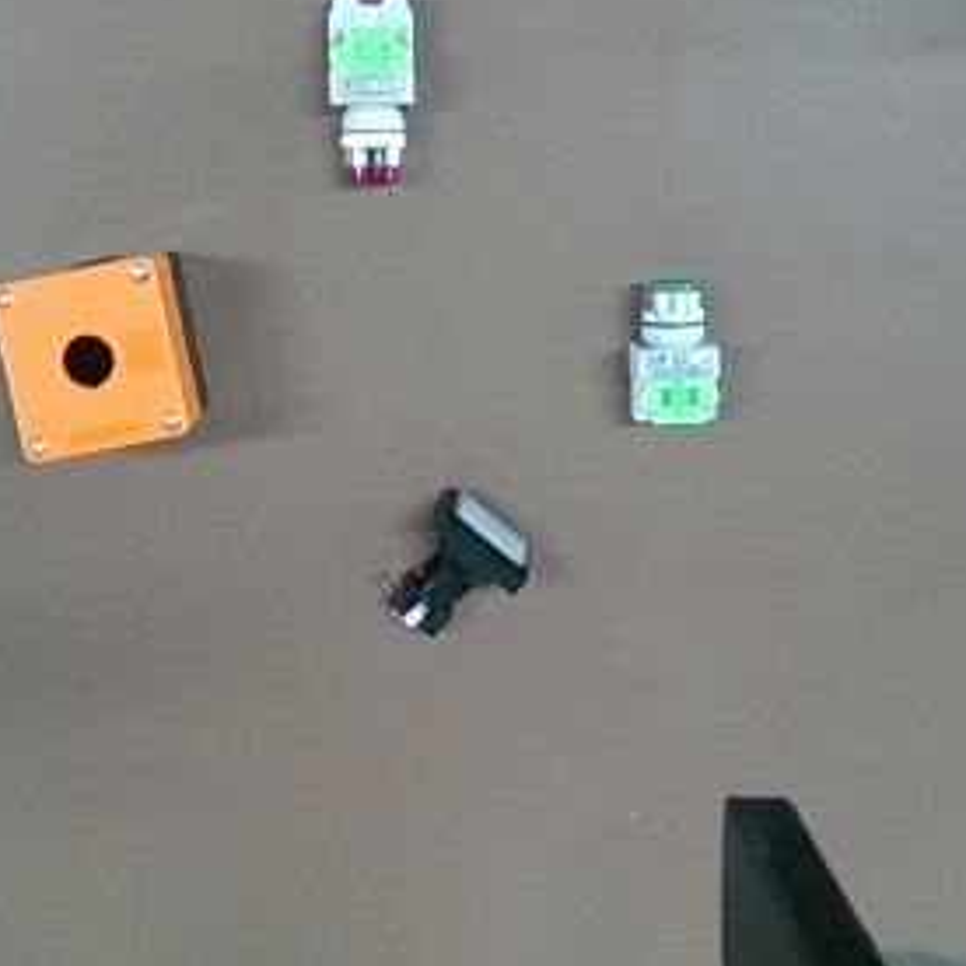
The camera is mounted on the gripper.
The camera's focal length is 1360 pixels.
Question: Give me the width of the orange box, please. Report lengths in mm. Reply in plain English.
Answer: Somewhere near 80 mm.

